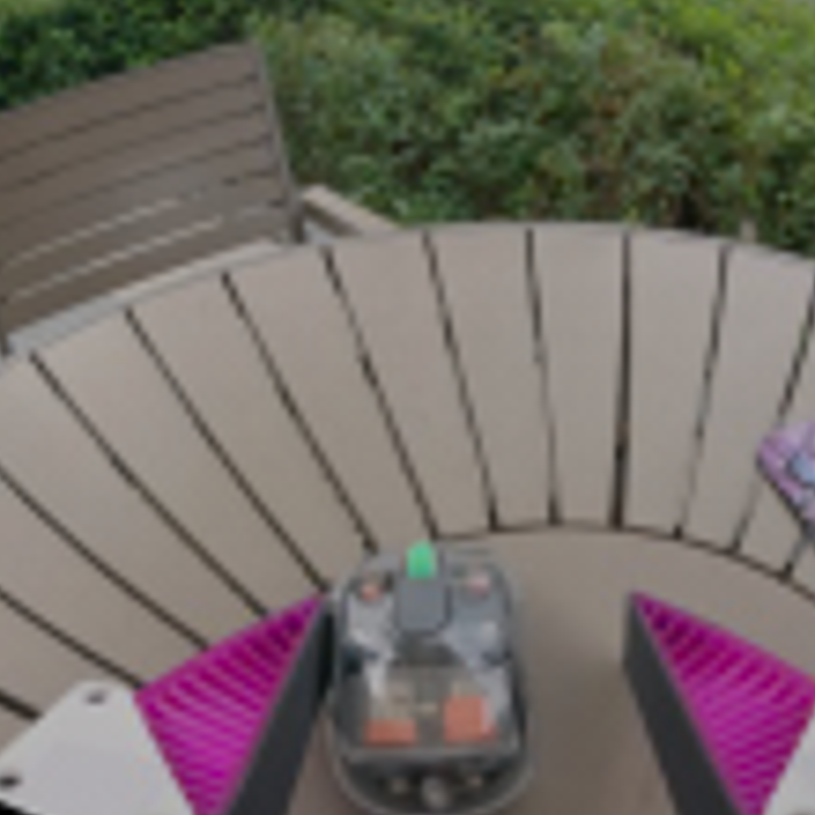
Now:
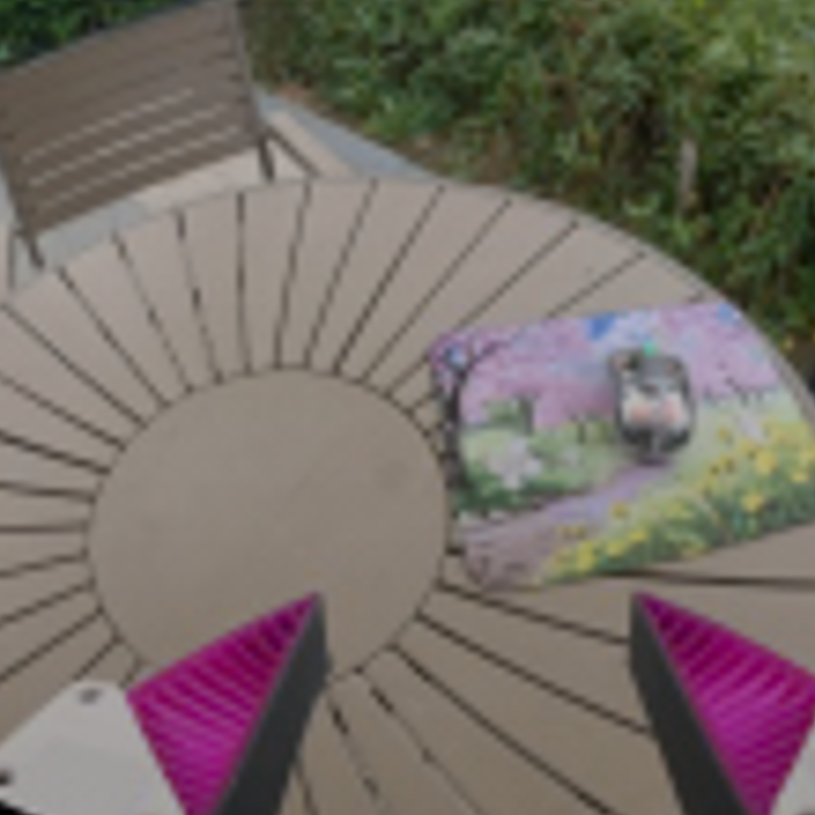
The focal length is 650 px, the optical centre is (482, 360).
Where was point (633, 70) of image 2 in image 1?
[677, 150]
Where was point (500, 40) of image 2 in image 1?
[523, 129]
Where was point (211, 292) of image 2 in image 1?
[316, 389]
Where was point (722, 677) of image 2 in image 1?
on the gripper
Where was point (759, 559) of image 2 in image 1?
out of view
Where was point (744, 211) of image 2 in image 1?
out of view
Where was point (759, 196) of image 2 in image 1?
out of view
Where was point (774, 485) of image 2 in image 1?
out of view
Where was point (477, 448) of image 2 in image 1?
out of view
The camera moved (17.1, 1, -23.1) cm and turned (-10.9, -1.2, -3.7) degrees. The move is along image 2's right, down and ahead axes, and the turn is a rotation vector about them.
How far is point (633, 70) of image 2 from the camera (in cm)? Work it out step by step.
Same point in image 1: (677, 150)
Lens distortion: too large to triangulate
Depth by eye ≈ 175.6 cm
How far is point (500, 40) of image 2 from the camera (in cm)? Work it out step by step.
Same point in image 1: (523, 129)
Lens distortion: too large to triangulate
Depth by eye ≈ 206.1 cm
